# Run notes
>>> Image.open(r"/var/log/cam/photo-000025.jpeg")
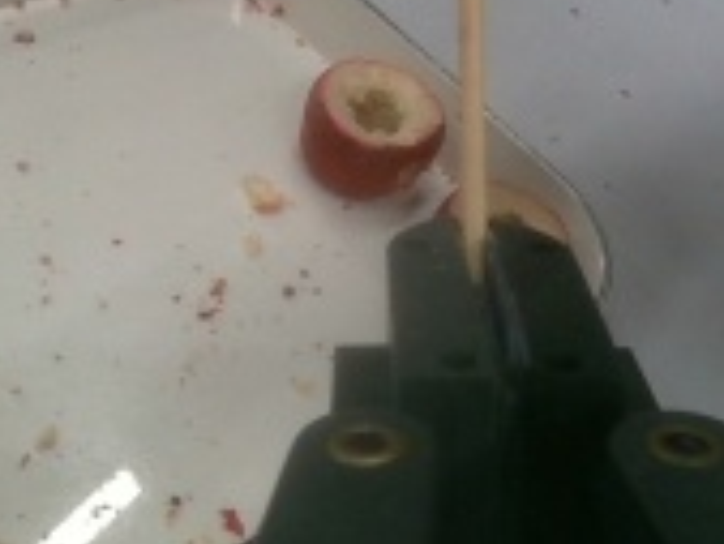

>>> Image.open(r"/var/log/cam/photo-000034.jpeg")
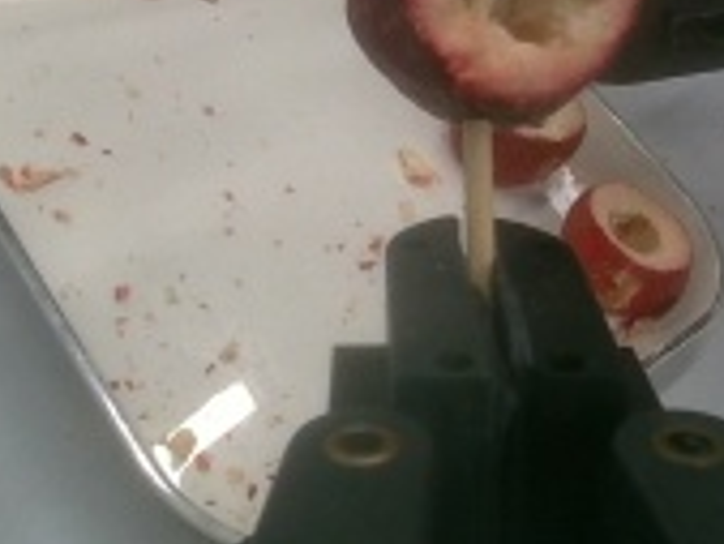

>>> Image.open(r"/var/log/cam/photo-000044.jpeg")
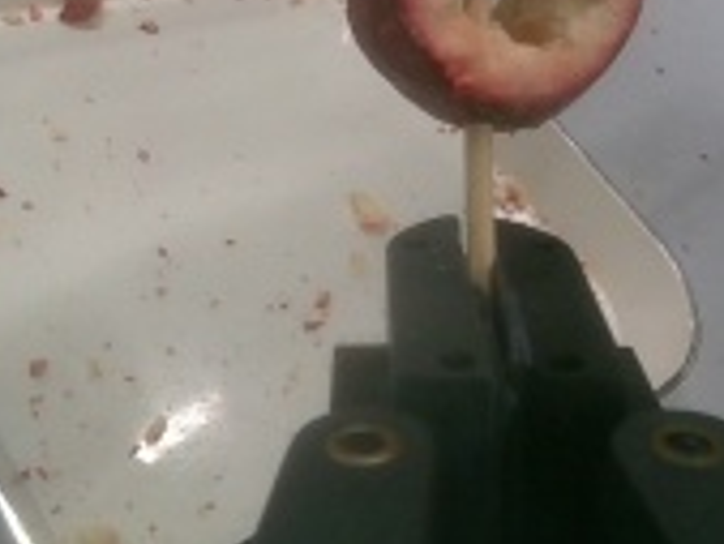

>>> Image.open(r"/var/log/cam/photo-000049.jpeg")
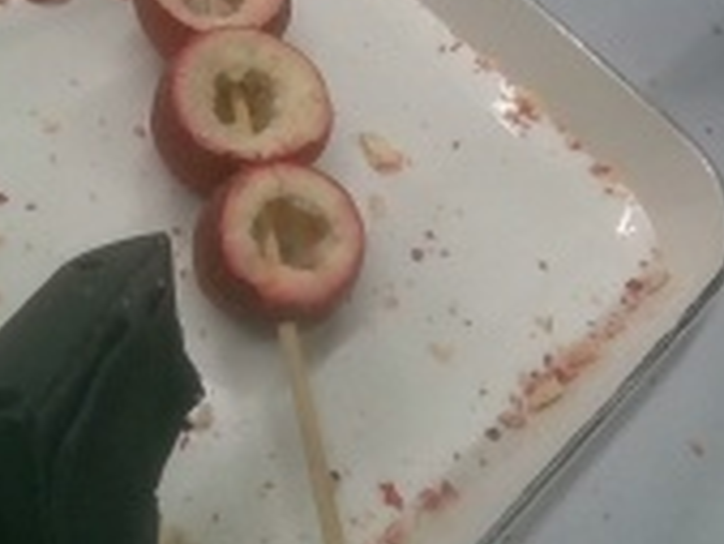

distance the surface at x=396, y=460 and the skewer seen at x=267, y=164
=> About 5.4 cm.
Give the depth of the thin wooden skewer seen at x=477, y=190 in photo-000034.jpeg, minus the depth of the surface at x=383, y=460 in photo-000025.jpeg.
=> 2.8 cm.
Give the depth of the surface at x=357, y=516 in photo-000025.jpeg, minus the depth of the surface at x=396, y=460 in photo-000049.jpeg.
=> -9.2 cm.
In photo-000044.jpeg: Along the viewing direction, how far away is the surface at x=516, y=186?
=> About 22.6 cm.
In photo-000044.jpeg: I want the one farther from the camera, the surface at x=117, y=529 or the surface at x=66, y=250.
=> The surface at x=66, y=250.
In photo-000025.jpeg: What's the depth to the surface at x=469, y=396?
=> About 8.0 cm.
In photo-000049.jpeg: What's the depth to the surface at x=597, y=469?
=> About 17.1 cm.
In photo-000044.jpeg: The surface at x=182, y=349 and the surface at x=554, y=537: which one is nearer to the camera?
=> The surface at x=554, y=537.
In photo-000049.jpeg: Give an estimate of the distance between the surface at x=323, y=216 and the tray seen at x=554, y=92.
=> About 8.5 cm.
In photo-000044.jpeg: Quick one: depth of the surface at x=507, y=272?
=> About 9.4 cm.
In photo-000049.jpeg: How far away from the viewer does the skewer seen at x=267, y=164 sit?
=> About 15.4 cm.
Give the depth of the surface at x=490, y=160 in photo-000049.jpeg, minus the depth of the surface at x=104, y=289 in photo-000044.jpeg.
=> 3.8 cm.
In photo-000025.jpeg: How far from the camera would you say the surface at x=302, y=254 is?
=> About 19.3 cm.
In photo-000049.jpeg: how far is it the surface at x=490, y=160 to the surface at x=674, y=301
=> About 4.9 cm.
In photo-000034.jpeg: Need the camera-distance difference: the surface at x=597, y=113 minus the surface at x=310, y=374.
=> About 6.1 cm.
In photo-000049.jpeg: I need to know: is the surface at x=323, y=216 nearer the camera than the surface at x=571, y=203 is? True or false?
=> True.
